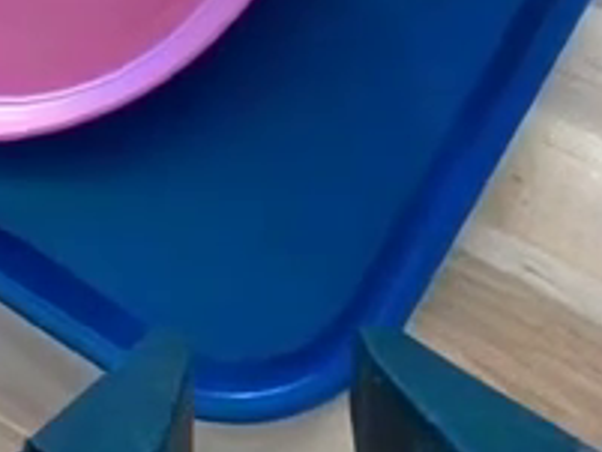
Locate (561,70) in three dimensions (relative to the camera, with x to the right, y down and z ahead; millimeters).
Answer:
(94, -57, 366)

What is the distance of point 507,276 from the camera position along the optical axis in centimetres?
35.6

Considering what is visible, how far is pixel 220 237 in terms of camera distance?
1.214 feet

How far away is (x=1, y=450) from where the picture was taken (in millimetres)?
369

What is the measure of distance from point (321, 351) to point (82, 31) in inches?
6.21

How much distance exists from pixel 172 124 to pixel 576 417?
182 millimetres

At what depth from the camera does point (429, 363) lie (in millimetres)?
96

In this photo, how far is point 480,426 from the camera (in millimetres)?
81

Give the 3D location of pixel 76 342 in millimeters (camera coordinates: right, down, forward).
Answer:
(-83, 43, 350)

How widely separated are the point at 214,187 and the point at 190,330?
0.056 m

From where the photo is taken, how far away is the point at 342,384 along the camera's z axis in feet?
1.104

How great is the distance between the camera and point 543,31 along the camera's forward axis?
0.348m

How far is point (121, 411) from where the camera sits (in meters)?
0.079

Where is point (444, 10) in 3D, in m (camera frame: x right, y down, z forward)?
(0.053, -0.082, 0.373)

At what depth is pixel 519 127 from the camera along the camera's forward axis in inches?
14.31
